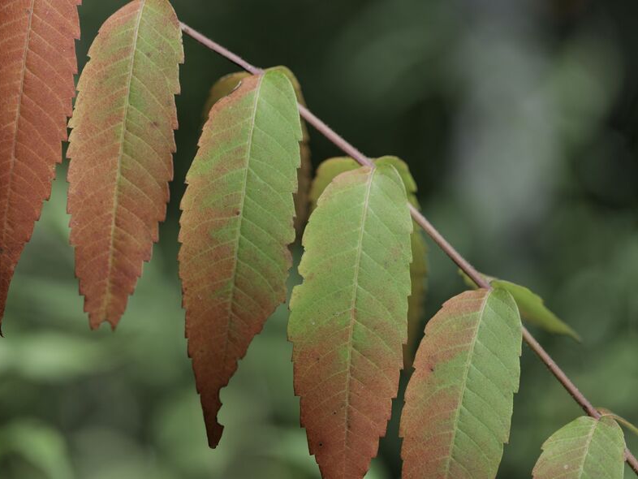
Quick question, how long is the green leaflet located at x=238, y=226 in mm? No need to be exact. 82
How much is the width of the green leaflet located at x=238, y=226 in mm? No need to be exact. 25
